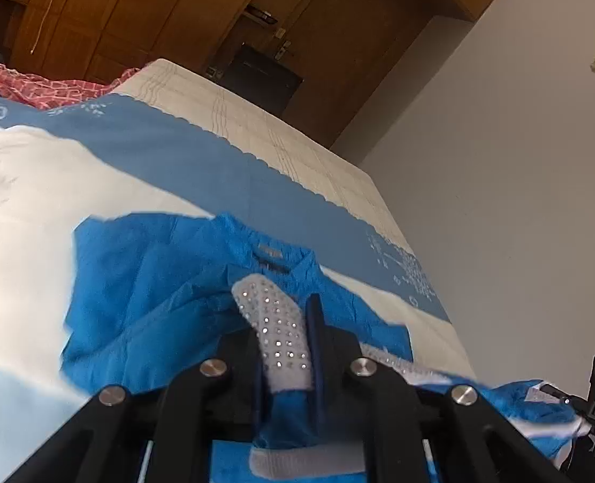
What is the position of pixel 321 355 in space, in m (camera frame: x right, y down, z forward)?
(0.007, 0.032, 0.088)

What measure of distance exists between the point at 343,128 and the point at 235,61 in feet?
4.677

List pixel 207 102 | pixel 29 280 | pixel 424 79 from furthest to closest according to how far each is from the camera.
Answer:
pixel 424 79 > pixel 207 102 > pixel 29 280

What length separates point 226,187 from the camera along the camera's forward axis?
1.983ft

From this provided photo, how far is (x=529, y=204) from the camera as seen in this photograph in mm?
1191

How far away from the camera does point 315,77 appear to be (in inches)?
99.96

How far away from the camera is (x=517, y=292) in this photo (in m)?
1.126

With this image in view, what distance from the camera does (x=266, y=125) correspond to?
3.445 ft

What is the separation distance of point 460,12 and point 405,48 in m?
0.731

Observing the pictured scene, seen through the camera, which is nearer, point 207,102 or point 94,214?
point 94,214

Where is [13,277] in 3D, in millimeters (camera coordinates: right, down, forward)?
(-285, 41, 239)

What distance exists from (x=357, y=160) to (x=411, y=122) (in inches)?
22.11

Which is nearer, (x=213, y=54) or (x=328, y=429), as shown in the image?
(x=328, y=429)

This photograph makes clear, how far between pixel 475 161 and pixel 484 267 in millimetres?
598

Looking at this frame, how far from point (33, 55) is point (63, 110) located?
1.918 m

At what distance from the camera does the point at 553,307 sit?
958 mm

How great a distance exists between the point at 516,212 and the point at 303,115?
2.045 metres

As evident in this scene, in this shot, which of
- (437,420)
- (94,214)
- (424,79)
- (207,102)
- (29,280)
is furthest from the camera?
(424,79)

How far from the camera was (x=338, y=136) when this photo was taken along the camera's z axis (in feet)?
9.643

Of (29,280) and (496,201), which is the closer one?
(29,280)

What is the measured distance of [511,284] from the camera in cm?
116.2

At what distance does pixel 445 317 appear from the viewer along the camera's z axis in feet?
2.701

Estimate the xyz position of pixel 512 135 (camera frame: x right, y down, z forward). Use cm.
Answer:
(111.1, -52.7, 136.4)
